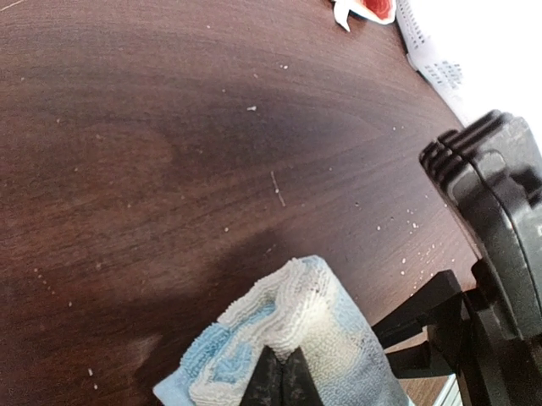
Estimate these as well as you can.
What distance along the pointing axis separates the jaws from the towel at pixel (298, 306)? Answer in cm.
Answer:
0.6
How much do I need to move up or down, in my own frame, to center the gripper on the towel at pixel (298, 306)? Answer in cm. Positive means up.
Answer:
+2.1
